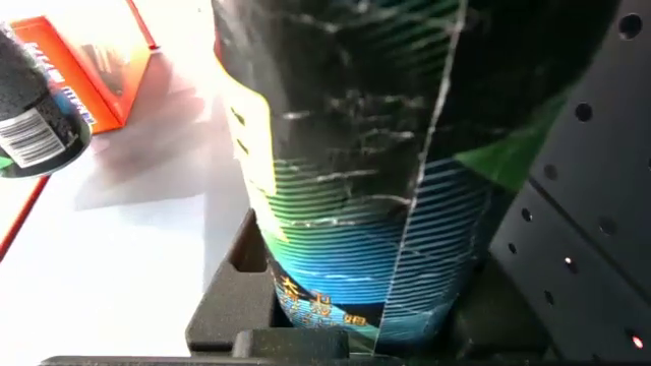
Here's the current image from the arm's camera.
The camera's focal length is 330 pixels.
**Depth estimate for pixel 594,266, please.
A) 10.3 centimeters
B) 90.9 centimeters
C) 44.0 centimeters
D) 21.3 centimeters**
A)

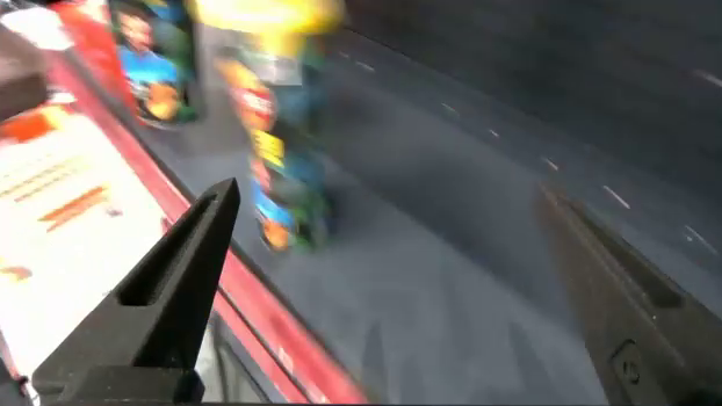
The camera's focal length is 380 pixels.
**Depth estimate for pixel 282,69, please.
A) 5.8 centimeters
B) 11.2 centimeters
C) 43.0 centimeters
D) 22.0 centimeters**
D)

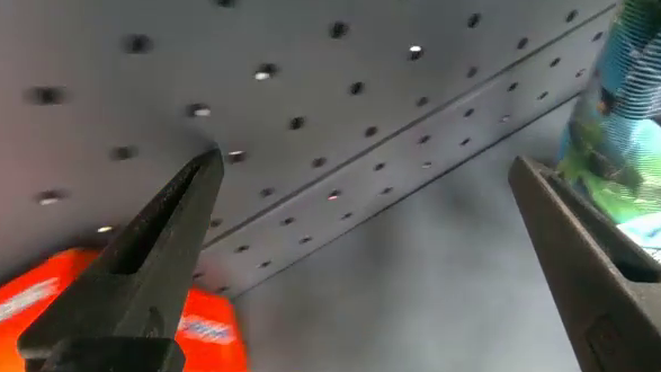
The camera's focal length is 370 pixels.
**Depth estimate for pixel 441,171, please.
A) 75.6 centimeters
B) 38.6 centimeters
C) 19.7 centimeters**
C)

